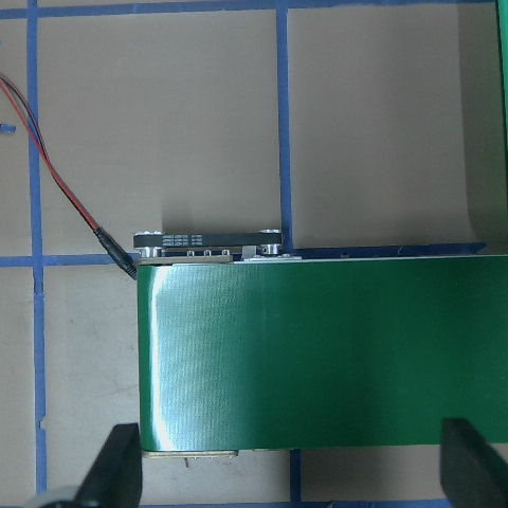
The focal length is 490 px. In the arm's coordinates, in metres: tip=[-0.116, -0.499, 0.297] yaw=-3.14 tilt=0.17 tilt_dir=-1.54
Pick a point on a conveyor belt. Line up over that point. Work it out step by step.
Conveyor belt: at (350, 349)
Going straight down, the gripper lands at: (268, 342)
Gap right in the picture ≈ 0.065 m
Gap up in the picture ≈ -0.006 m
Picture right, in the arm's axes = (cos(yaw), sin(yaw)) = (cos(-3.14), sin(-3.14)) = (-1.000, -0.002)
Picture up, in the arm's axes = (-sin(yaw), cos(yaw)) = (0.002, -1.000)
Move = gap right · picture right + gap up · picture up = 0.065 · (-1.000, -0.002) + (-0.006) · (0.002, -1.000) = (-0.065, 0.006) m
New position = tip + move = (-0.116, -0.499) + (-0.065, 0.006) = (-0.181, -0.493) m
Distance to move = √((-0.065)² + 0.006²) = 0.065 m
Lined up before the move (within 0.02 m)? 0.065 ≥ 0.02, so no
